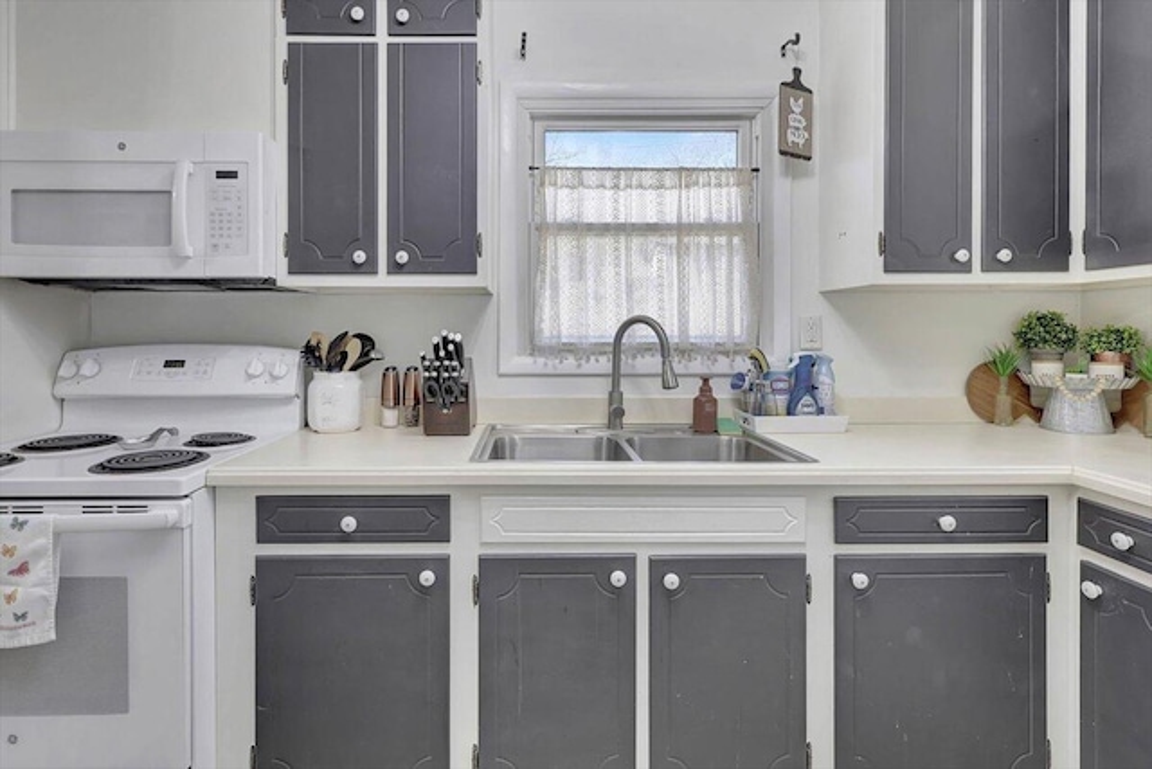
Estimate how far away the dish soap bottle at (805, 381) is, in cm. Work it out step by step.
Endpoints: (801, 354), (804, 414)
Actual size ≈ 18.8 cm
Size in pixels = √((804 − 801)² + (414 − 354)²) = 60 px
Focal length ≈ 650 px
Depth = focal length × actual size ÷ size in pixels = 650 × 18.8 ÷ 60 = 203.7 cm
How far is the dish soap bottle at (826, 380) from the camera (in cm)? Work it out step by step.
Endpoints: (823, 354), (824, 415)
Actual size ≈ 19.2 cm
Size in pixels = √((824 − 823)² + (415 − 354)²) = 61 px
Depth = focal length × actual size ÷ size in pixels = 650 × 19.2 ÷ 61 = 204.6 cm
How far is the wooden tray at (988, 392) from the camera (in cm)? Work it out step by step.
Endpoints: (964, 392), (1029, 392)
Actual size ≈ 21.8 cm
Size in pixels = 1029 − 964 = 65 px
Depth = focal length × actual size ÷ size in pixels = 650 × 21.8 ÷ 65 = 218.0 cm
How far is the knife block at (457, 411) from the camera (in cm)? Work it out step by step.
Endpoints: (467, 359), (466, 436)
Actual size ≈ 22.5 cm
Size in pixels = √((467 − 466)² + (436 − 359)²) = 77 px
Depth = focal length × actual size ÷ size in pixels = 650 × 22.5 ÷ 77 = 189.9 cm
